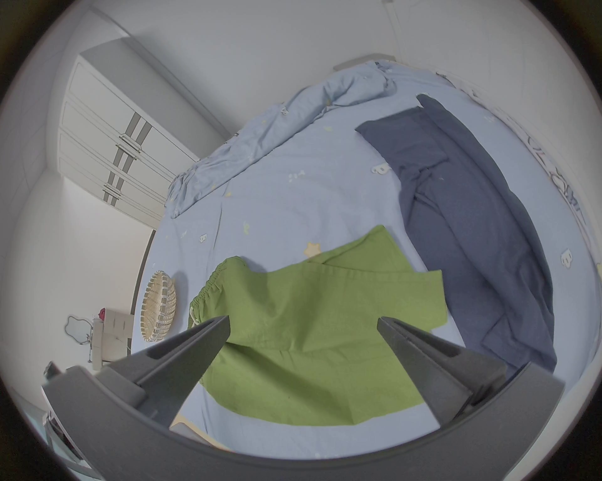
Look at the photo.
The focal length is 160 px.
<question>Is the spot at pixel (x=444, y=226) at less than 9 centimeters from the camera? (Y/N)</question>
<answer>N</answer>
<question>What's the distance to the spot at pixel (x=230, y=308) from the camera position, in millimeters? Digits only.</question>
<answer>294</answer>
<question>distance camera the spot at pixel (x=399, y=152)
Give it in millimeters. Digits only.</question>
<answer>284</answer>
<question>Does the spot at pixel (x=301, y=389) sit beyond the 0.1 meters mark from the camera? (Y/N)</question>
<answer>Y</answer>
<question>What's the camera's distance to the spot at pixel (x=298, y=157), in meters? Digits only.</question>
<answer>0.469</answer>
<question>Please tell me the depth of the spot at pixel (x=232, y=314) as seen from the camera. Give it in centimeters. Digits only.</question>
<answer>28.0</answer>
